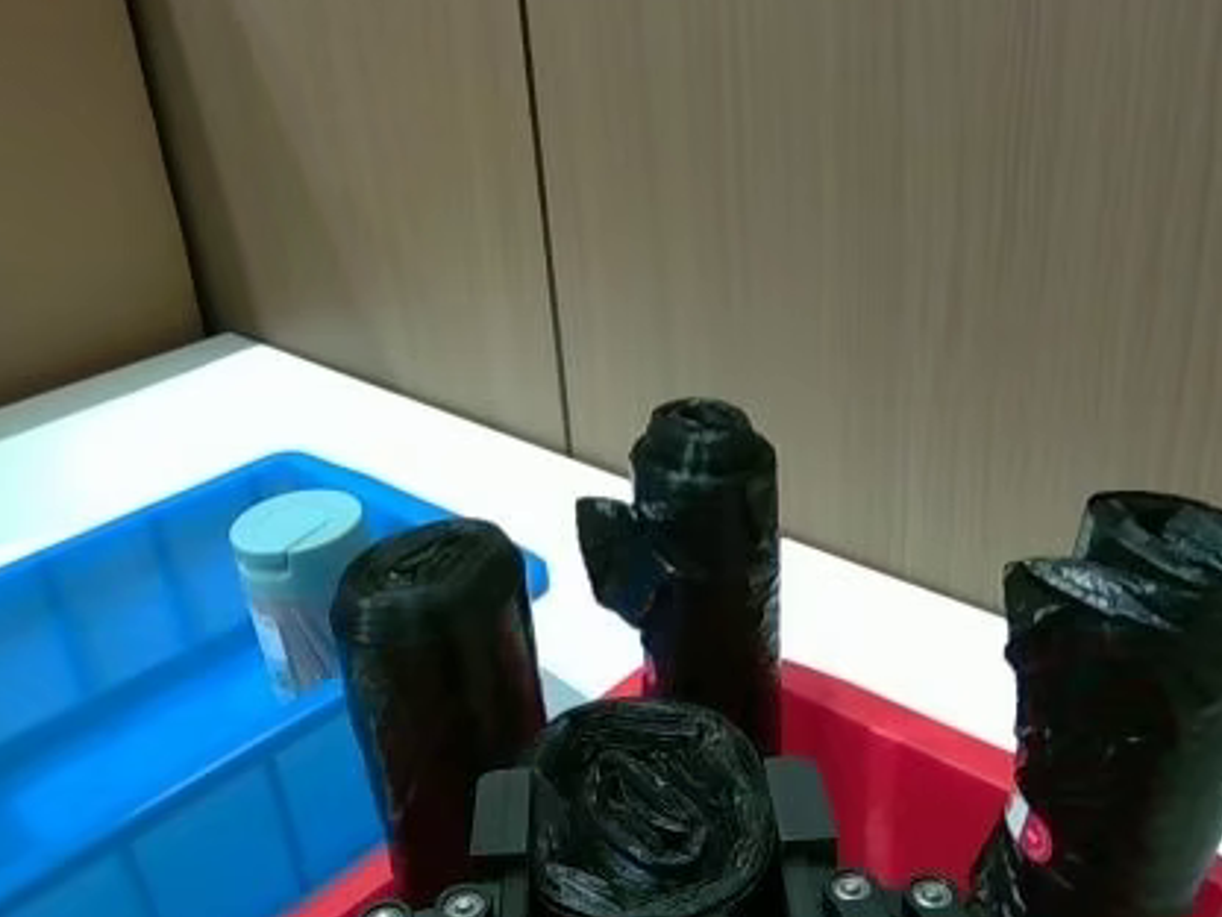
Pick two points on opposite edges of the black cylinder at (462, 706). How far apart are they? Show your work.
Physical size ≈ 4.0 cm
Edge pixels: (352, 728), (540, 692)
Size in pixels = √((540 - 352)² + (728 - 692)²) = 191 px
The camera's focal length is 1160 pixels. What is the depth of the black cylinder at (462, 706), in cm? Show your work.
Depth = focal length · physical size / size in pixels = 1160 · 4.0 / 191 = 24.3 cm
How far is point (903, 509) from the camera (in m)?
0.518
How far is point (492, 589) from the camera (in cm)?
23.7
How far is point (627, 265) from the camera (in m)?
0.585
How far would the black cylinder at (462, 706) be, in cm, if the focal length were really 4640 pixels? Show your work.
Depth = focal length · physical size / size in pixels = 4640 · 4.0 / 191 = 97.2 cm
